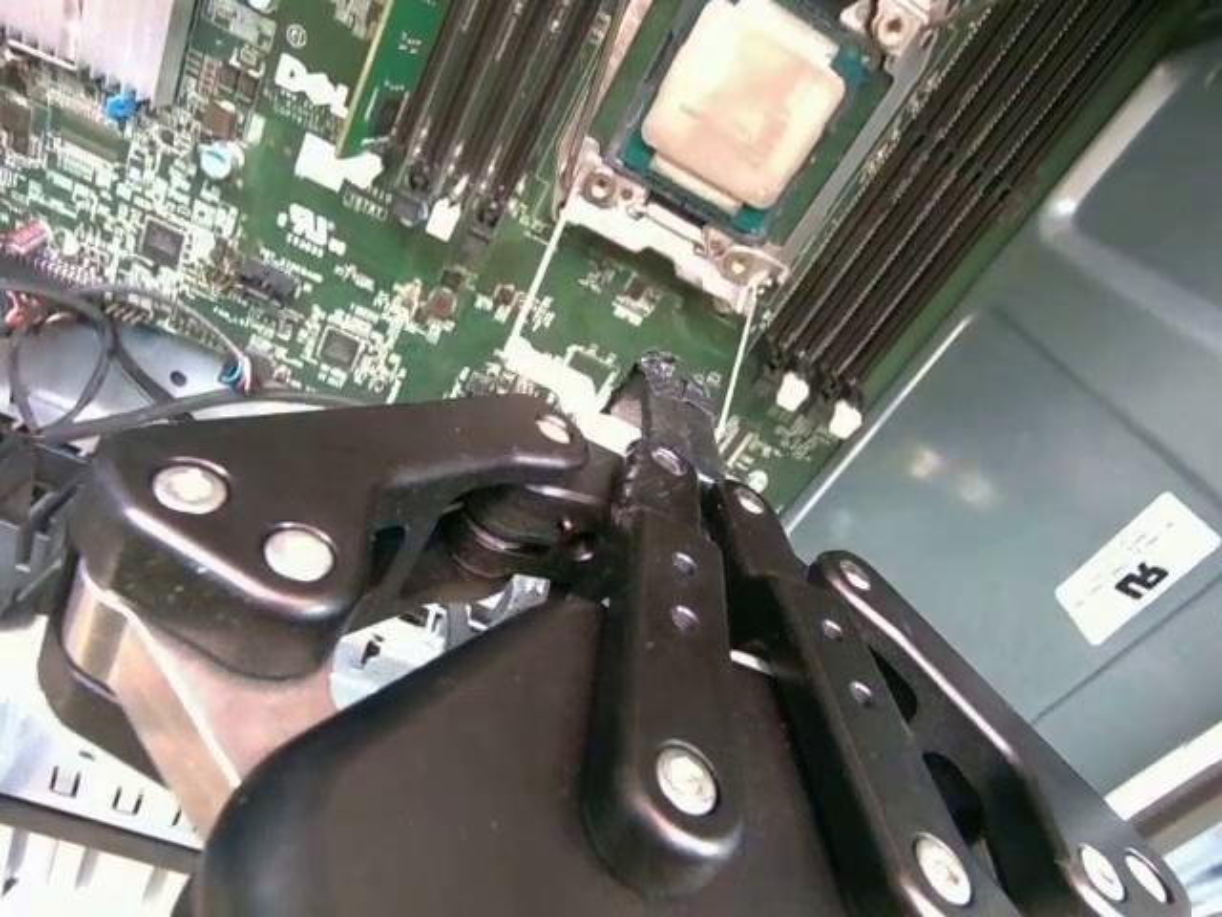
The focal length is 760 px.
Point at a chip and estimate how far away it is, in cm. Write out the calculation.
Location: (753, 90)
Endpoints: (672, 61), (815, 146)
Size in pixels = √((815 − 672)² + (146 − 61)²) = 166 px
True size ≈ 4.4 cm
Distance from the camera = focal length × true size ÷ size in pixels = 760 × 4.4 ÷ 166 = 20.1 cm
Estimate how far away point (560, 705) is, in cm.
7.1
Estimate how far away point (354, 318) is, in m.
0.238
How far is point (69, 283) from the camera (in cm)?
23.1
